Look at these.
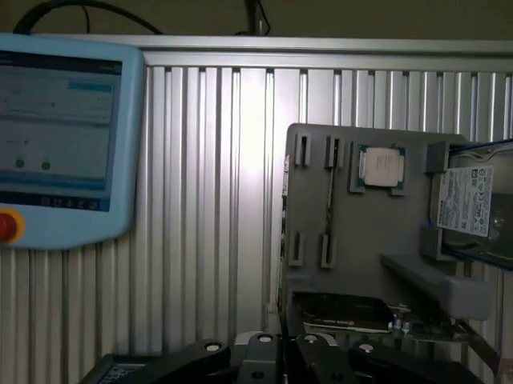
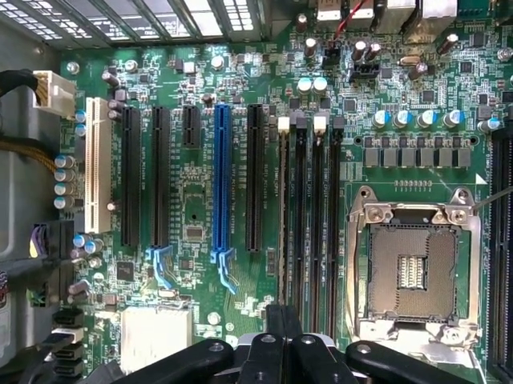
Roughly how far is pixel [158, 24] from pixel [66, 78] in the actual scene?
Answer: 8.1 centimetres
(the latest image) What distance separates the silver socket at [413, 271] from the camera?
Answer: 18.9 centimetres
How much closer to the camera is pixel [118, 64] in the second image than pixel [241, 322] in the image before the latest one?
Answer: 16.5 centimetres
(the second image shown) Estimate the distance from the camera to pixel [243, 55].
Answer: 20.1 centimetres
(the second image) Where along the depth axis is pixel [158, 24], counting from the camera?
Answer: 18.5 centimetres
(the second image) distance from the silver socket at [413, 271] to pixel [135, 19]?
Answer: 22.1 centimetres
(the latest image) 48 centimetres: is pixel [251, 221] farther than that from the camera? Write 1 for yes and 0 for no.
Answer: 0
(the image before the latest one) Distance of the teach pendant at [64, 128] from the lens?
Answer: 33.9 centimetres
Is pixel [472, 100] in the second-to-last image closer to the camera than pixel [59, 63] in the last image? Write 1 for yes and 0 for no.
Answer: 0
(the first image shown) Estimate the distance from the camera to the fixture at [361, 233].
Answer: 36.3 centimetres
